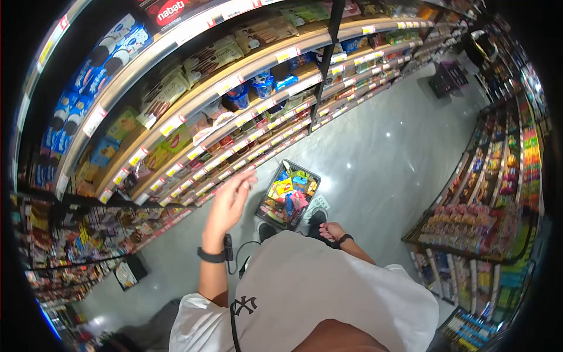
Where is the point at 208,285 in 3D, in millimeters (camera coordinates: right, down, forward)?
(-168, 253, 331)

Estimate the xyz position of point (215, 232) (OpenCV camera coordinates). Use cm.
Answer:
(-13.9, 11.9, 34.6)

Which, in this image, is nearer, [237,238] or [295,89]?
[295,89]

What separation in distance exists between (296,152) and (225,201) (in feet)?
4.247

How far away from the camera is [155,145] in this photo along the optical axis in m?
0.525

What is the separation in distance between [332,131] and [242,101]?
115.6 cm

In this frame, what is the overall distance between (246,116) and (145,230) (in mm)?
1559

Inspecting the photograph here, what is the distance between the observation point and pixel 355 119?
5.383 ft

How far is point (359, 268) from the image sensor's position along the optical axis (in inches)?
12.63

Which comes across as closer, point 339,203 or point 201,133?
point 201,133

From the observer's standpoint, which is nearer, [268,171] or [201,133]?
[201,133]

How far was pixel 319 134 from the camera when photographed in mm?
1625

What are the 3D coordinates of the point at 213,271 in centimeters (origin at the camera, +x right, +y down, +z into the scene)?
(-15.4, 21.6, 34.3)

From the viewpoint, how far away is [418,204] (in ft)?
4.910

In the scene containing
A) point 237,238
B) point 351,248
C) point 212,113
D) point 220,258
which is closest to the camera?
point 220,258

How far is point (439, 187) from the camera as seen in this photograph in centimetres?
137.9

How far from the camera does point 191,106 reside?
50.1cm

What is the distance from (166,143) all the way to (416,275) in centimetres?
238.5

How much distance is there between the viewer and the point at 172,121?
49.6cm

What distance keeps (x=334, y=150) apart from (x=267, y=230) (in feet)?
3.111

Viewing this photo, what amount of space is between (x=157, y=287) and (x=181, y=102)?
84.82 inches

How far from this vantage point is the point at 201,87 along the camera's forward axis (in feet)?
1.617

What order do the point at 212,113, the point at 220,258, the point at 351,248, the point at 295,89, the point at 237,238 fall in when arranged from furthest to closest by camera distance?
the point at 237,238 > the point at 295,89 > the point at 212,113 > the point at 351,248 > the point at 220,258
